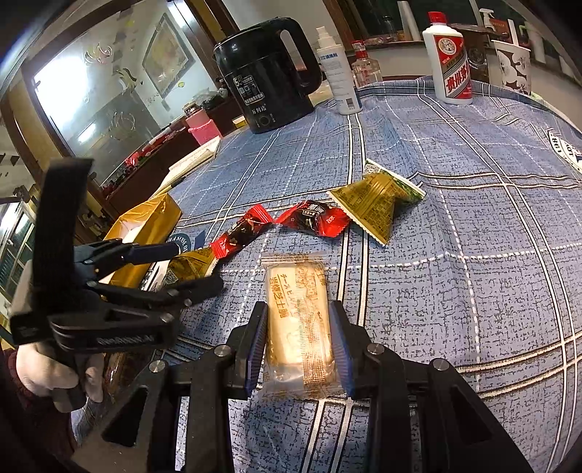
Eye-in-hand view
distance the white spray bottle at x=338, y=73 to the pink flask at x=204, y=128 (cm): 47.4
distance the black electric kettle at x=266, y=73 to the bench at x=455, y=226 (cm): 41.7
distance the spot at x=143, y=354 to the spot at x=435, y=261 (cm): 25.4
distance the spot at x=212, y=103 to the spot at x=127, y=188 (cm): 82.8
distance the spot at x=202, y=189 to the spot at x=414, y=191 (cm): 32.1
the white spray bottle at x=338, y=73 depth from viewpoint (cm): 28.0
